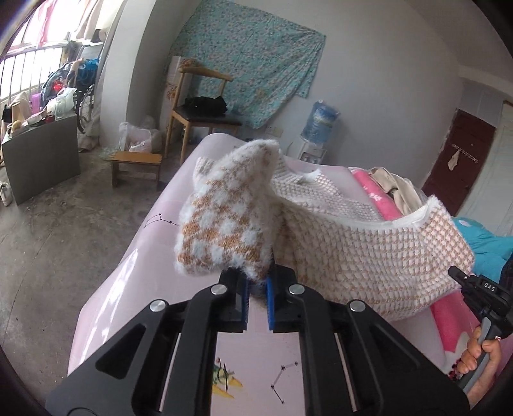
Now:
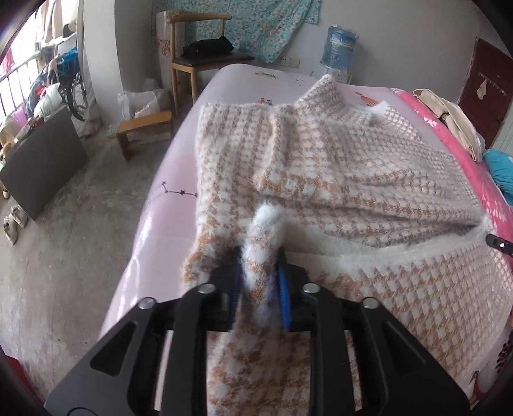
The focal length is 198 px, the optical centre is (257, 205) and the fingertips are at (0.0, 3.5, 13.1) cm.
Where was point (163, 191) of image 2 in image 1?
[159, 219]
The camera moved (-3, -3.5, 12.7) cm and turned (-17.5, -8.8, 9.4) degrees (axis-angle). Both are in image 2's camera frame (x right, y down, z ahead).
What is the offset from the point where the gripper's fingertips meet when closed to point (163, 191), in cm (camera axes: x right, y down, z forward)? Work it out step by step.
Same point in image 1: (159, 219)
Lens distortion: too large to triangulate
Estimated depth ≈ 16.4 cm
Right of the camera ≈ -8.4 cm
Down from the camera ≈ -1.3 cm
Offset = (right, down, depth) - fingertips = (-8.4, -1.3, 16.4) - (0.0, 3.5, 13.1) = (-8.4, -4.8, 3.3) cm
Between the fingers? no
